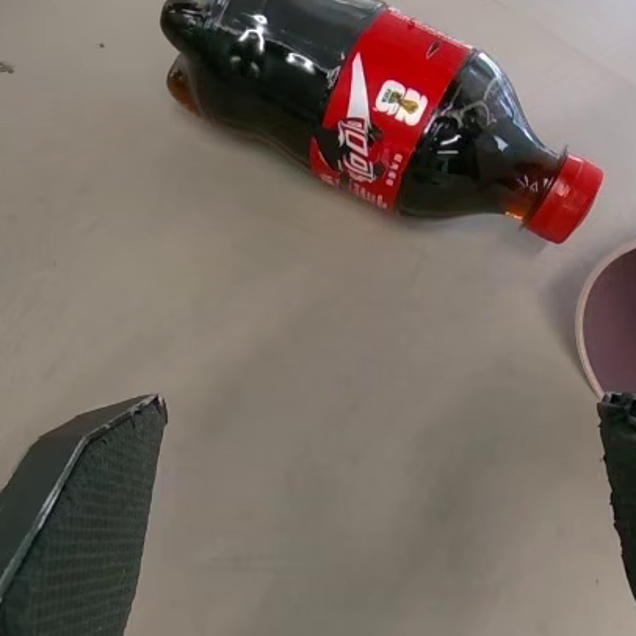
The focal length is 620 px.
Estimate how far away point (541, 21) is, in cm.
33.4
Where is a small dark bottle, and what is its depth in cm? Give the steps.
Position in the image: (403, 116)
Edges: (338, 185), (419, 23)
Span in pixels = √((419 - 338)² + (185 - 23)²) = 181 px
True span ≈ 6.1 cm
Distance = focal length · true span / span in pixels = 620 · 6.1 / 181 = 20.9 cm
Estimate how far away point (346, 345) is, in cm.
21.4
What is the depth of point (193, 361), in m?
0.201
